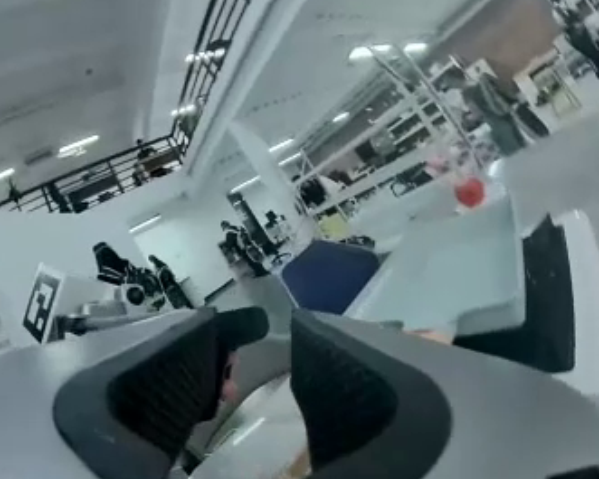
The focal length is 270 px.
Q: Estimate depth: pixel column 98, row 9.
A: approx. 2.68 meters
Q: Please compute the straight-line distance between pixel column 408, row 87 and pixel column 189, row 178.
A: approx. 4.19 meters
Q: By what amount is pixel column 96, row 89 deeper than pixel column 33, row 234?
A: approx. 1.94 meters
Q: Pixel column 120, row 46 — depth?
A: approx. 3.64 meters
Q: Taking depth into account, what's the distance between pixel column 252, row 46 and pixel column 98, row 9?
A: approx. 3.23 meters
